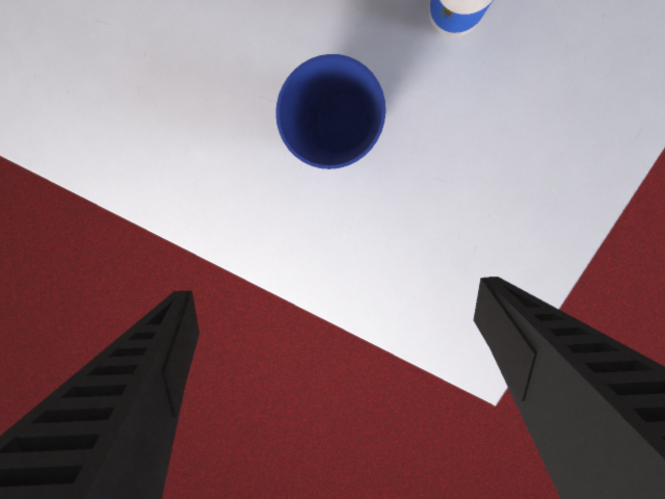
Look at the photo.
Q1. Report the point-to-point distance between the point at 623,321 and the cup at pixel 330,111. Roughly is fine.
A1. 1256 mm.

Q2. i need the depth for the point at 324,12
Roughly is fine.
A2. 461 mm.

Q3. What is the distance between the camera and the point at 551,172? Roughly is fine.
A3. 464 mm.

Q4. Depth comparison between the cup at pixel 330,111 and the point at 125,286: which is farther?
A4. The point at 125,286.

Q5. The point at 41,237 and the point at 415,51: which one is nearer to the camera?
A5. The point at 415,51.

